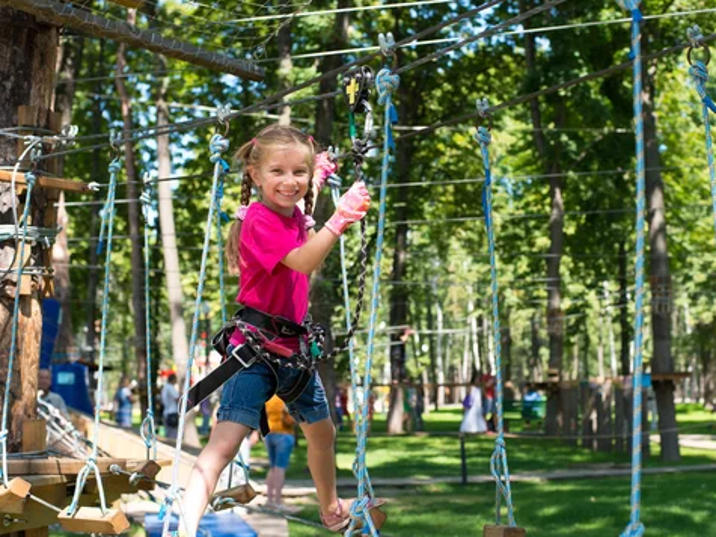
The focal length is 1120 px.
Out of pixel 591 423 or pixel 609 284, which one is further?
pixel 609 284

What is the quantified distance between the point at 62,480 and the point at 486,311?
1347 inches

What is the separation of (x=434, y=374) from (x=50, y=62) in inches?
1960

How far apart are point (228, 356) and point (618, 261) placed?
84.1ft

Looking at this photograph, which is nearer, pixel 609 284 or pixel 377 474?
pixel 377 474

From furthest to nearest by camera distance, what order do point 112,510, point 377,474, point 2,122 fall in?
point 377,474, point 2,122, point 112,510

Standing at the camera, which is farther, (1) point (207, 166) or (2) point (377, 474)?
(1) point (207, 166)

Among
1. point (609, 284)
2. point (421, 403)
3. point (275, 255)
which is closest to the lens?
point (275, 255)

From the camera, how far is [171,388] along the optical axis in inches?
865

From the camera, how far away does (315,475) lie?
12.7 ft

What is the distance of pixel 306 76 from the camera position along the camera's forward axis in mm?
15921

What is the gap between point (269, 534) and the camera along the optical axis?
10018 millimetres

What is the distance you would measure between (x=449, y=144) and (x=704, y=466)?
12052 mm

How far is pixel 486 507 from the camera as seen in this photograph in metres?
11.8

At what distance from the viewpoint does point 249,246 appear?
350 cm

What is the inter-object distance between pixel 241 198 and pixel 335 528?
1193 millimetres

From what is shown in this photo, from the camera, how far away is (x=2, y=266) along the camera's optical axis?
17.4ft

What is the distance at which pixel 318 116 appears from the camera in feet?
51.9

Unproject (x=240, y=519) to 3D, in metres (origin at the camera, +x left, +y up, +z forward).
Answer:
(1.03, -2.19, 9.86)

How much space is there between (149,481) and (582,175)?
1762cm

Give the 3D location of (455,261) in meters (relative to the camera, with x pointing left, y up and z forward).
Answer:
(-4.17, 0.29, 47.74)

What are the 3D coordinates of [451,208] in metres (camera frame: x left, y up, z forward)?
(-2.38, 1.51, 28.50)

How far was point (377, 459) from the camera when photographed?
718 inches
